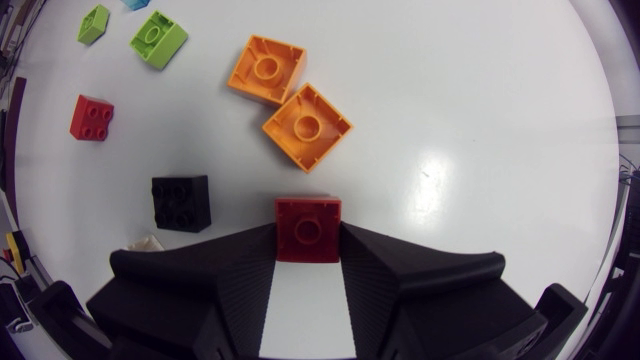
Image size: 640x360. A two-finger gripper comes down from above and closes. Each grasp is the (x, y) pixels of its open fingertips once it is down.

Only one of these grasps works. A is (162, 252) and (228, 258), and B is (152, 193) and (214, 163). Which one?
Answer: B

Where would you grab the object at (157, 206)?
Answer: [[180, 165], [186, 233]]

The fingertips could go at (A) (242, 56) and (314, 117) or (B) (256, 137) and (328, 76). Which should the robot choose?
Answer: B

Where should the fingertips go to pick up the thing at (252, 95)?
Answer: [[249, 135], [330, 76]]

